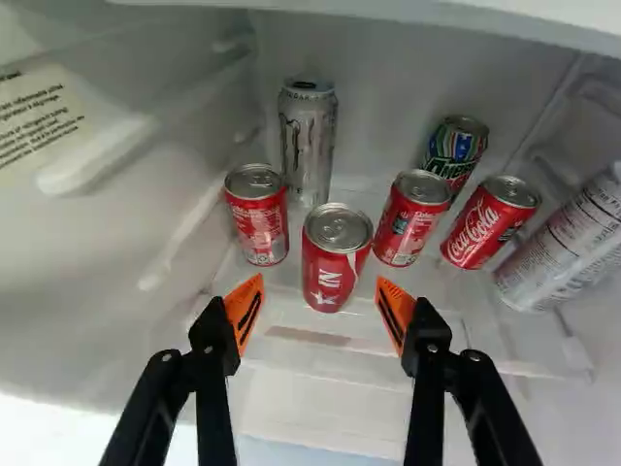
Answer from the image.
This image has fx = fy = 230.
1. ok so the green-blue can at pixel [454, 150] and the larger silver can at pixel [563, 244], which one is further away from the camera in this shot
the green-blue can
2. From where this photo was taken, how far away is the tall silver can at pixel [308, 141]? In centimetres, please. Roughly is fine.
25 cm
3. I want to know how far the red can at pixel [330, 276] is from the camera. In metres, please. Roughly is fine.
0.19 m
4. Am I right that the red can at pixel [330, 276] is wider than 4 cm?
yes
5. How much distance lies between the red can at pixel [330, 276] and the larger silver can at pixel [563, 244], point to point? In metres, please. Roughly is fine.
0.20 m
